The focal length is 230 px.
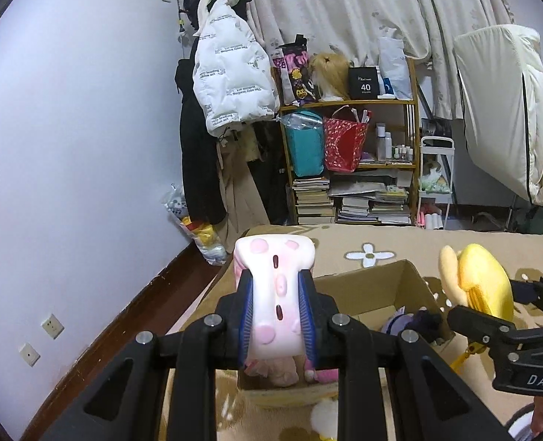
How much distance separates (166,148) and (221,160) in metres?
0.353

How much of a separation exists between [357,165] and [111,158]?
3.783 ft

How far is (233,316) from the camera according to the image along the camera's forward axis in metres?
0.080

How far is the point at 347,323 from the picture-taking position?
0.233 ft

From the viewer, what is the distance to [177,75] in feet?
2.768

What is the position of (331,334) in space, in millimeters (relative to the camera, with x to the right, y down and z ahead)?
(21, 39, 70)

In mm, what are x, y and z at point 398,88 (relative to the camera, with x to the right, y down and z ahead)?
(595, -622, 814)

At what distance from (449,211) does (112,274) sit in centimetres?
198.4

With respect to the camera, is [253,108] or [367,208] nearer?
[253,108]

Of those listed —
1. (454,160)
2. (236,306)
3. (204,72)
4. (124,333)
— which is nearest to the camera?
(236,306)

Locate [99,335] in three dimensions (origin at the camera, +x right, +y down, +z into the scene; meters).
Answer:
(-0.807, 0.536, 0.732)

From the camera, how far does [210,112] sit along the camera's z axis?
751 millimetres

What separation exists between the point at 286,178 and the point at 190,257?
73.5cm

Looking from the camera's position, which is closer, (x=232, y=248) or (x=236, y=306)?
(x=236, y=306)

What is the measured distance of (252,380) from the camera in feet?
0.689

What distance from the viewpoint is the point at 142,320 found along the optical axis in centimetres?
96.5

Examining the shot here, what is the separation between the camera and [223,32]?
70.2 centimetres

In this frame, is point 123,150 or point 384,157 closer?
point 123,150

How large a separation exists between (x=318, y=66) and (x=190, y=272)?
1.353m

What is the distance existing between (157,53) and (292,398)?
151.6 centimetres

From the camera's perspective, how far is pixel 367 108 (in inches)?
38.37

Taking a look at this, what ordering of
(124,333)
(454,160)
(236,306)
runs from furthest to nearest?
(454,160) > (124,333) > (236,306)

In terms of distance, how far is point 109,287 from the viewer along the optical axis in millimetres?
836
